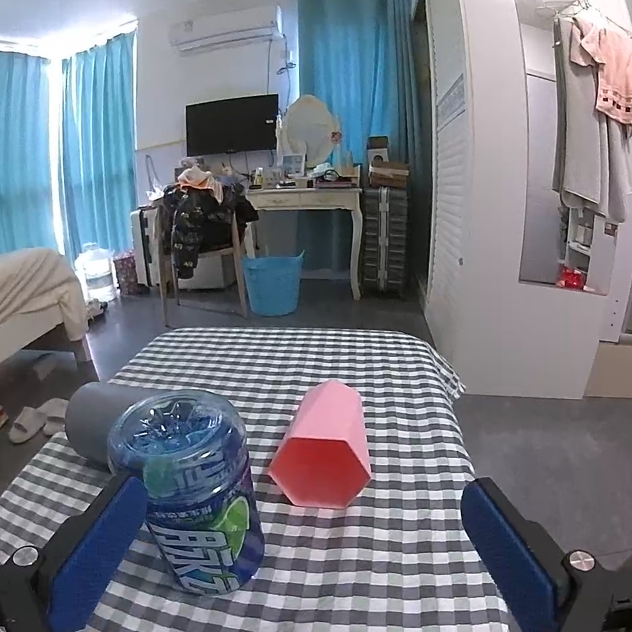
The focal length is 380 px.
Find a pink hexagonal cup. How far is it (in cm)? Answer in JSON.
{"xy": [327, 447], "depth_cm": 23.4}
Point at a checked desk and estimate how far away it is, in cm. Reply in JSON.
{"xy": [355, 600], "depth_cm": 18.5}
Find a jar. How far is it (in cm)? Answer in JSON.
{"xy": [193, 496], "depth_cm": 15.4}
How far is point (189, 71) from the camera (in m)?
2.184
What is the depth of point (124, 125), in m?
2.544
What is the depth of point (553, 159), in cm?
89.5
